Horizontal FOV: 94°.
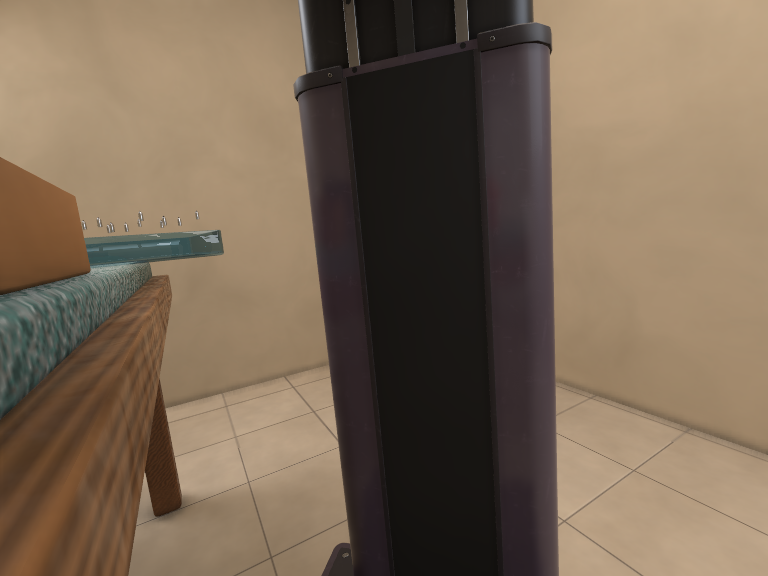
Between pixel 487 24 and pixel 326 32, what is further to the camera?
pixel 326 32

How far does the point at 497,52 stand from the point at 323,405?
1536 millimetres

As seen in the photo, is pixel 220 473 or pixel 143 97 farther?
pixel 143 97

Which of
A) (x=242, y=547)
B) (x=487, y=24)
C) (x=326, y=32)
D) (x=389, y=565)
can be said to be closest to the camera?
(x=487, y=24)

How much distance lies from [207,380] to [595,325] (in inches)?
70.76

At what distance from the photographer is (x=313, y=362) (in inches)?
81.68

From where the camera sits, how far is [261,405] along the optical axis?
5.472 feet

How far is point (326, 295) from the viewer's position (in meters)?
0.402

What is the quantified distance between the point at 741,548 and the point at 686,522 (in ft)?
0.308

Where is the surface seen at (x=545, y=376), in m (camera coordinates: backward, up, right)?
(-0.356, -0.087, 0.160)

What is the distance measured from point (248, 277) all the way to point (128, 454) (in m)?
1.769

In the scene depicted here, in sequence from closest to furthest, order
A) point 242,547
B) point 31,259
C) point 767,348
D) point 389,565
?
1. point 31,259
2. point 389,565
3. point 242,547
4. point 767,348

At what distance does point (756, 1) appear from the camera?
3.084 feet

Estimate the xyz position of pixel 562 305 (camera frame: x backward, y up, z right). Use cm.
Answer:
(-156.0, -7.6, 77.2)

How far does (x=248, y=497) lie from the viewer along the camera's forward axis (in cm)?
106.8

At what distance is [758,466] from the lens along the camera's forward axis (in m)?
1.012

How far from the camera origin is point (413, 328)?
1.237 feet

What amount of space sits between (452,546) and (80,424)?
40.6 cm

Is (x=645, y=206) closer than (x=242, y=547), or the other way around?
(x=242, y=547)

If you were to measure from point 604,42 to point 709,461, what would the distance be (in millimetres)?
1393

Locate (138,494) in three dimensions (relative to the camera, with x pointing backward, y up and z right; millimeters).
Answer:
(-195, -112, -133)

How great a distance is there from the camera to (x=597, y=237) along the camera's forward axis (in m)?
1.386

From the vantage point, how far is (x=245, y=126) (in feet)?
5.869
